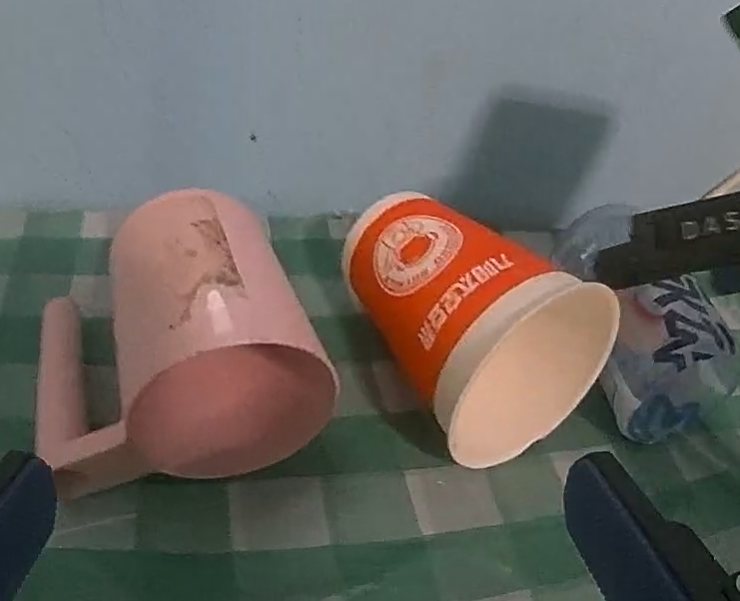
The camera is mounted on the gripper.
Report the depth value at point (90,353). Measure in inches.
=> The depth of point (90,353) is 9.5 inches.
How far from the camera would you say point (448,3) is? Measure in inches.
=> Point (448,3) appears at a camera distance of 11.1 inches.
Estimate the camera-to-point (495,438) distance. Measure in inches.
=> Point (495,438) appears at a camera distance of 9.6 inches.
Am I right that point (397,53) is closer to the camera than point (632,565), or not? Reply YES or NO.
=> NO
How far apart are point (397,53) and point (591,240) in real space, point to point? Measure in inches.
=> Point (591,240) lies at a distance from point (397,53) of about 5.3 inches.
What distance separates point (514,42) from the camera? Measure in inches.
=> The range from the camera to point (514,42) is 11.9 inches.
